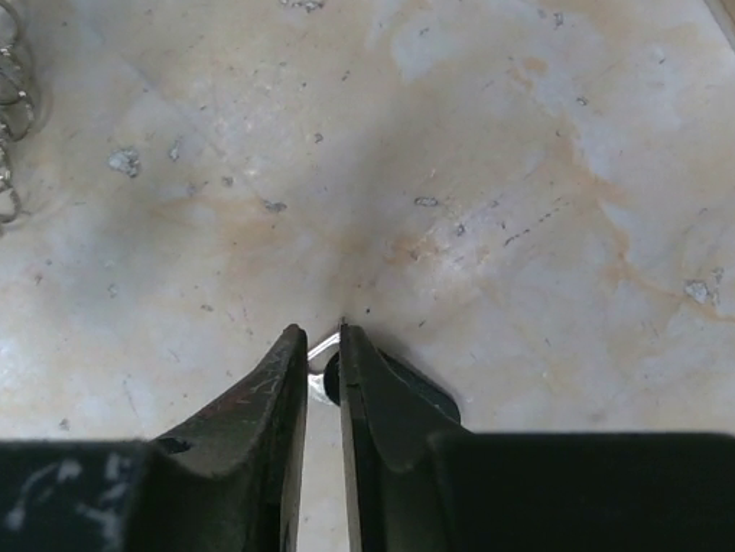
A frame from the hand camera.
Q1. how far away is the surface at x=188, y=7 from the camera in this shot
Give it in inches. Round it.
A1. Somewhere near 6 in.

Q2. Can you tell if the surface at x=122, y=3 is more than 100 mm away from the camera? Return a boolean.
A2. true

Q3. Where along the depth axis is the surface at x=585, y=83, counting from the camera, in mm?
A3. About 151 mm.

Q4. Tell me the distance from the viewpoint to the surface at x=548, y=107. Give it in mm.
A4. I'd say 152 mm.

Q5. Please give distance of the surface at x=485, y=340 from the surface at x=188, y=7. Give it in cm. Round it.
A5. My estimate is 13 cm.

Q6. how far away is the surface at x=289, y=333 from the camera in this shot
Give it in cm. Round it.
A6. The surface at x=289, y=333 sits about 14 cm away.

